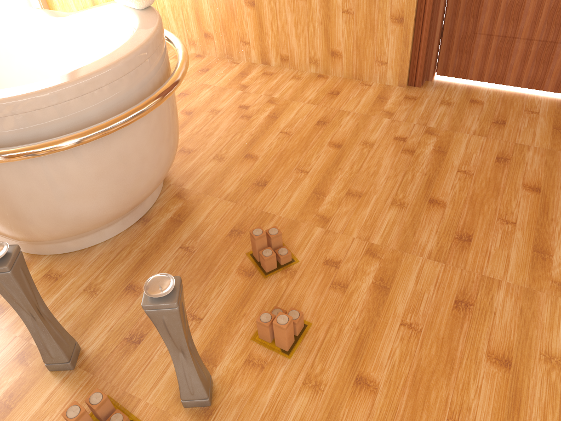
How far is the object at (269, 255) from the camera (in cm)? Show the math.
Edges: (255, 228), (280, 269)
Actual size ≈ 16.8 cm
Size in the image = √((280 − 255)² + (269 − 228)²) = 48 px
Focal length ≈ 490 px
Distance from the camera = focal length × actual size / size in the image = 490 × 16.8 / 48 = 171.5 cm
